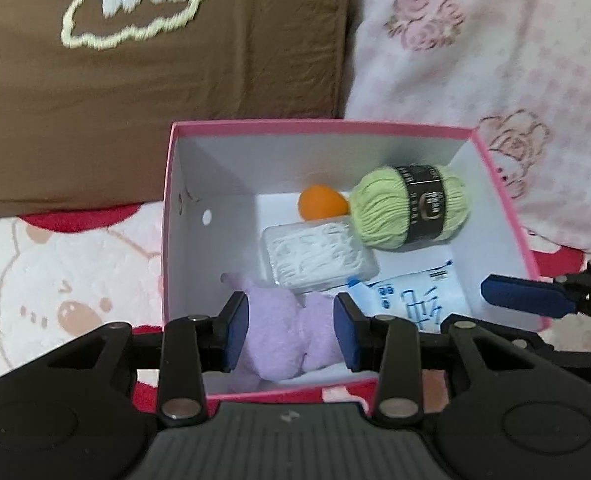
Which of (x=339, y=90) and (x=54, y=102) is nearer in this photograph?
(x=54, y=102)

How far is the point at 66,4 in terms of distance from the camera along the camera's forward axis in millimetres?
233

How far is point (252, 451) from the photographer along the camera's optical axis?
5.1 centimetres

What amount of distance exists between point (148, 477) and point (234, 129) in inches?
10.46

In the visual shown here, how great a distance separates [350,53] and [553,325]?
1.231ft

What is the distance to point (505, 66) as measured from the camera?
28.4 cm

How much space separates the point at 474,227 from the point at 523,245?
0.229 ft

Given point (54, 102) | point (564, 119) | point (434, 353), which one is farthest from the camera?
point (564, 119)

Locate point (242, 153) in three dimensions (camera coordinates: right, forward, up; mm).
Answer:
(-45, 306, 73)

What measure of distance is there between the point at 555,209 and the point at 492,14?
24.9 cm

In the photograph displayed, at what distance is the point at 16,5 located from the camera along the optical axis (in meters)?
0.225

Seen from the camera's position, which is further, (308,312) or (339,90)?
(339,90)

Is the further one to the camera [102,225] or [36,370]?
[102,225]

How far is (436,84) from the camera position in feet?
1.023

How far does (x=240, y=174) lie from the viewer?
333 millimetres

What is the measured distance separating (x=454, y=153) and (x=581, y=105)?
0.168m

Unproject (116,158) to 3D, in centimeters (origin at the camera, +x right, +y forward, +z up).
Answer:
(-16.0, 29.8, 7.2)

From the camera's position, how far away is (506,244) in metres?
0.289

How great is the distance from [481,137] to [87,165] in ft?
1.266

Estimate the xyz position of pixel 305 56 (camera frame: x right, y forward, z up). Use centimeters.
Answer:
(0.9, 28.3, 15.3)

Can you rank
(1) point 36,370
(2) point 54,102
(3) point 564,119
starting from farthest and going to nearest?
1. (3) point 564,119
2. (2) point 54,102
3. (1) point 36,370

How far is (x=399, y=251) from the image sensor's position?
0.366m

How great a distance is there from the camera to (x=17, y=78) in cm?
24.4
